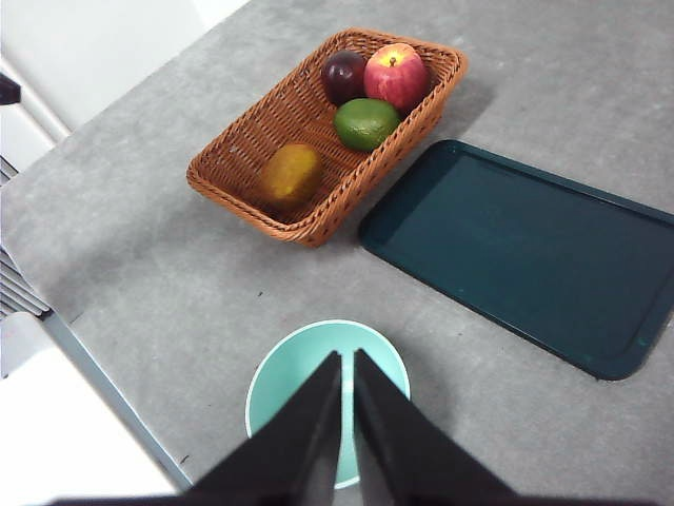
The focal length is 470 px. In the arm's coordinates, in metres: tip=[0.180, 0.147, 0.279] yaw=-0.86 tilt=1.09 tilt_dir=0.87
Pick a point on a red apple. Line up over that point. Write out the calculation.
Red apple: pixel (395, 75)
Going straight down, the gripper lands: below the picture
Gap right in the picture ~ 0.007 m
Gap up in the picture ~ 0.403 m
Picture right, in the arm's axes = (cos(yaw), sin(yaw)) = (cos(-0.86), sin(-0.86)) = (0.652, -0.758)
Picture up, in the arm's axes = (-sin(yaw), cos(yaw)) = (0.758, 0.652)
Move = gap right * picture right + gap up * picture up = 0.007 * (0.652, -0.758) + 0.403 * (0.758, 0.652) = (0.310, 0.257) m
New position = tip + move = (0.180, 0.147) + (0.310, 0.257) = (0.490, 0.404) m
Length of the move = sqrt(0.310**2 + 0.257**2) = 0.403 m
Lined up already (within 0.02 m)? 0.403 >= 0.02, so no
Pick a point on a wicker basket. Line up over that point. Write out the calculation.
Wicker basket: pixel (317, 215)
Going straight down, the gripper lands: below the picture
Gap right in the picture ~ -0.079 m
Gap up in the picture ~ 0.244 m
Picture right, in the arm's axes = (cos(yaw), sin(yaw)) = (cos(-0.86), sin(-0.86)) = (0.652, -0.758)
Picture up, in the arm's axes = (-sin(yaw), cos(yaw)) = (0.758, 0.652)
Move = gap right * picture right + gap up * picture up = -0.079 * (0.652, -0.758) + 0.244 * (0.758, 0.652) = (0.133, 0.219) m
New position = tip + move = (0.180, 0.147) + (0.133, 0.219) = (0.313, 0.366) m
Length of the move = sqrt(0.133**2 + 0.219**2) = 0.256 m
Lined up already (within 0.02 m)? 0.256 >= 0.02, so no
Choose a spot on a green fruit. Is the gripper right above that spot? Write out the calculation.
Green fruit: pixel (364, 122)
Going straight down, the gripper lands: below the picture
Gap right in the picture ~ -0.032 m
Gap up in the picture ~ 0.363 m
Picture right, in the arm's axes = (cos(yaw), sin(yaw)) = (cos(-0.86), sin(-0.86)) = (0.652, -0.758)
Picture up, in the arm's axes = (-sin(yaw), cos(yaw)) = (0.758, 0.652)
Move = gap right * picture right + gap up * picture up = -0.032 * (0.652, -0.758) + 0.363 * (0.758, 0.652) = (0.254, 0.261) m
New position = tip + move = (0.180, 0.147) + (0.254, 0.261) = (0.434, 0.408) m
Length of the move = sqrt(0.254**2 + 0.261**2) = 0.364 m
Lined up (within 0.02 m)? 0.364 >= 0.02, so no
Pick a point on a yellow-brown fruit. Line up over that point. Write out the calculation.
Yellow-brown fruit: pixel (289, 172)
Going straight down, the gripper lands: below the picture
Gap right in the picture ~ -0.114 m
Gap up in the picture ~ 0.316 m
Picture right, in the arm's axes = (cos(yaw), sin(yaw)) = (cos(-0.86), sin(-0.86)) = (0.652, -0.758)
Picture up, in the arm's axes = (-sin(yaw), cos(yaw)) = (0.758, 0.652)
Move = gap right * picture right + gap up * picture up = -0.114 * (0.652, -0.758) + 0.316 * (0.758, 0.652) = (0.165, 0.292) m
New position = tip + move = (0.180, 0.147) + (0.165, 0.292) = (0.345, 0.439) m
Length of the move = sqrt(0.165**2 + 0.292**2) = 0.335 m
Lined up already (within 0.02 m)? 0.335 >= 0.02, so no
